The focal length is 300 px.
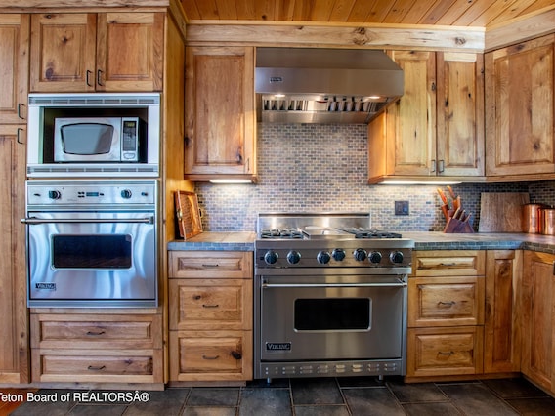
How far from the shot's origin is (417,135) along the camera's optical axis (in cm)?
219

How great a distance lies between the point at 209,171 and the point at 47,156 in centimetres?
98

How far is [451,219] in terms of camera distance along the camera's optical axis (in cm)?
235

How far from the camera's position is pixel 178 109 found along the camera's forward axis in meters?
1.99

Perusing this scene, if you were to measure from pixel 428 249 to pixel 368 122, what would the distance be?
1.12 m

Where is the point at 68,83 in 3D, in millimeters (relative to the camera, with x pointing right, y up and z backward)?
(-1251, 747, -1755)

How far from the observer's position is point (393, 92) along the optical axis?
6.37 ft

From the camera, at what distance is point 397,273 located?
1.83m

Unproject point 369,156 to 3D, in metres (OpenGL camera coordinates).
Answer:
(0.75, 0.42, -2.45)

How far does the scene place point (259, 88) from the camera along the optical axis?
6.13 feet

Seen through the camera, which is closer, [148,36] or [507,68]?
[148,36]

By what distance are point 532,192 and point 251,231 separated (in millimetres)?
2295

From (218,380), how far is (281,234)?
3.17 feet

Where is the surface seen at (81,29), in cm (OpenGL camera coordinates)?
(-117, 107, -176)

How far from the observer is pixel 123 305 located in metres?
1.72

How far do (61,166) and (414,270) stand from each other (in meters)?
2.23

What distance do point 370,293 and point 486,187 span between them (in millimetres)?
1495

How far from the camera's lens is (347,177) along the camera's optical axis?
2.46 meters

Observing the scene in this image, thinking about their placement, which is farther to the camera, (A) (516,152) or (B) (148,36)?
(A) (516,152)

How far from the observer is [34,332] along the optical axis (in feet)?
5.69
